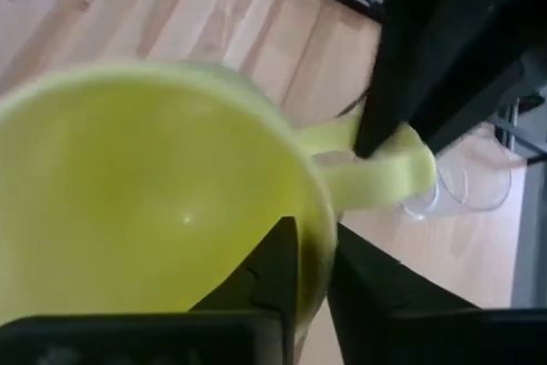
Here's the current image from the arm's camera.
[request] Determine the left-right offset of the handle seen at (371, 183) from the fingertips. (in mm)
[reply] 19 mm to the right
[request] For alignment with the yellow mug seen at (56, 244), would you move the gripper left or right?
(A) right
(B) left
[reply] (B) left
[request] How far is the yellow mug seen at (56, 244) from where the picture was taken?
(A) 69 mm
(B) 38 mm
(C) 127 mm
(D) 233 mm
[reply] (C) 127 mm
